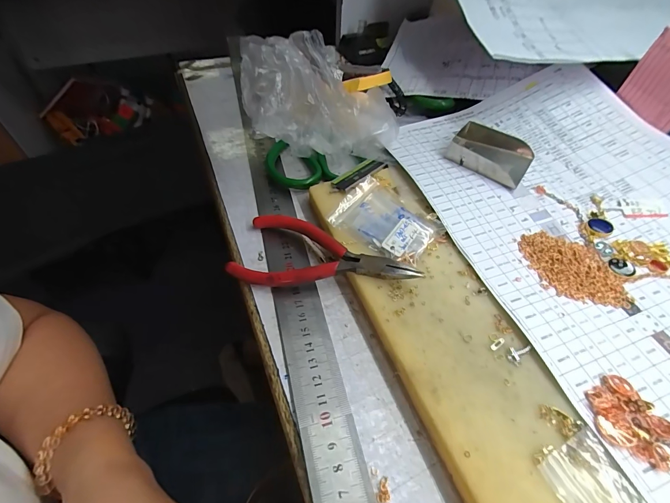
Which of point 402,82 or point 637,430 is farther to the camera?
point 402,82

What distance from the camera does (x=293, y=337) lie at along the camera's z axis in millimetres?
201

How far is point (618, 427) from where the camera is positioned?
158 mm

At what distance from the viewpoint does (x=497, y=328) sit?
0.636ft

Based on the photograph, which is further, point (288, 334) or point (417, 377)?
point (288, 334)

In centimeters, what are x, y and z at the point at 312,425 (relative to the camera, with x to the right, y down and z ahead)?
(-1.1, 9.0, 17.1)

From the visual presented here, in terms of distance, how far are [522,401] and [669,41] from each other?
0.300m

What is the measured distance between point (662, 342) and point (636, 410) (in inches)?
2.20

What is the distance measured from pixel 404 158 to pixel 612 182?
0.164 meters

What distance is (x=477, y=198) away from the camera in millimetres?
251

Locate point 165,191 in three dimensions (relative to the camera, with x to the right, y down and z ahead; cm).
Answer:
(-61.7, -21.7, 120.7)

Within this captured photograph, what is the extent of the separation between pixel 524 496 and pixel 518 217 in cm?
17.3

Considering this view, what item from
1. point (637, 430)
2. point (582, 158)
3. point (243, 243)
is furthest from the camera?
point (582, 158)

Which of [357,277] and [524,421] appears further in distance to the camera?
[357,277]

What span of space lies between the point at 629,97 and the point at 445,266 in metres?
0.242

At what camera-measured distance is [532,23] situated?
0.993 feet

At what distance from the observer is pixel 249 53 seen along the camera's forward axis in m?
0.250

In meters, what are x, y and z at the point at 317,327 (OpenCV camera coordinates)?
(-0.011, 0.047, 0.206)

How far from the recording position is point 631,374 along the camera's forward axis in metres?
0.176

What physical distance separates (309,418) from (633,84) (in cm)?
36.8

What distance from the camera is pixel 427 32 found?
0.404 m

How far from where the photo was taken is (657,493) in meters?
0.145

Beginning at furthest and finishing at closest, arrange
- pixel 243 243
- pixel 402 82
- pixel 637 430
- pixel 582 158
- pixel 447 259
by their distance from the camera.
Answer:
pixel 402 82, pixel 582 158, pixel 243 243, pixel 447 259, pixel 637 430
